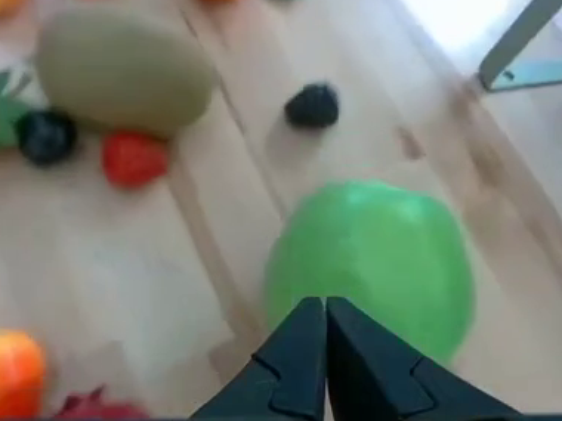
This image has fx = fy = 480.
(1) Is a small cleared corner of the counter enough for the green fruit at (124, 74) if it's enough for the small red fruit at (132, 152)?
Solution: no
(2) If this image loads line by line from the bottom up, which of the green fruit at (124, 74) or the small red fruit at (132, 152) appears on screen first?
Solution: the small red fruit
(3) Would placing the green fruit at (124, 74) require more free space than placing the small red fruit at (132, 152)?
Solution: yes
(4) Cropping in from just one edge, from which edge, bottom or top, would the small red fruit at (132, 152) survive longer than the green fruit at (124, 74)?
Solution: top
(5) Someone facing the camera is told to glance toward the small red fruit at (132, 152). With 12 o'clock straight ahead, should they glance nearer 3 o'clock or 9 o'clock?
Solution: 3 o'clock
